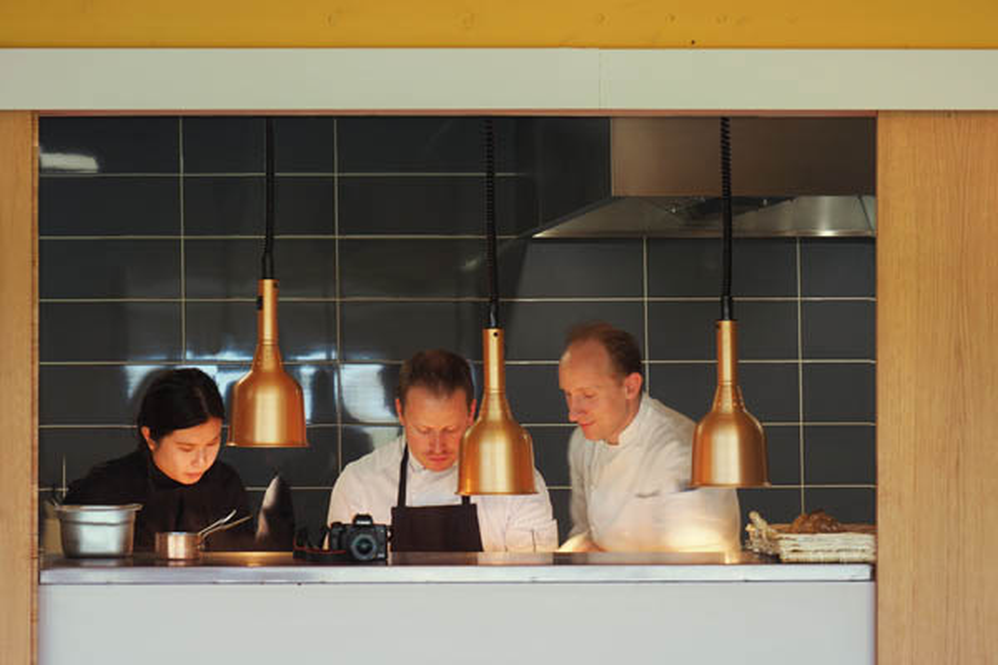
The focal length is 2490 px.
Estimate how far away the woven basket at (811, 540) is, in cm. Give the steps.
Edges: (746, 535), (876, 540)
Real size ≈ 28.0 cm
Size in the image = √((876 - 746)² + (540 - 535)²) = 130 px
Depth = focal length · real size / size in the image = 2490 · 28.0 / 130 = 536.3 cm
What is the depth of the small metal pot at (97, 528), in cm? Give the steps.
Edges: (54, 510), (140, 510)
Real size ≈ 19.6 cm
Size in the image = 140 - 54 = 86 px
Depth = focal length · real size / size in the image = 2490 · 19.6 / 86 = 567.5 cm
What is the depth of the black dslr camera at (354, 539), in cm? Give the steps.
Edges: (326, 539), (390, 539)
Real size ≈ 14.1 cm
Size in the image = 390 - 326 = 64 px
Depth = focal length · real size / size in the image = 2490 · 14.1 / 64 = 548.6 cm
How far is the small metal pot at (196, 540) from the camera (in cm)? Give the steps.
Edges: (155, 547), (250, 518)
Real size ≈ 23.0 cm
Size in the image = √((250 - 155)² + (547 - 518)²) = 99 px
Depth = focal length · real size / size in the image = 2490 · 23.0 / 99 = 578.5 cm
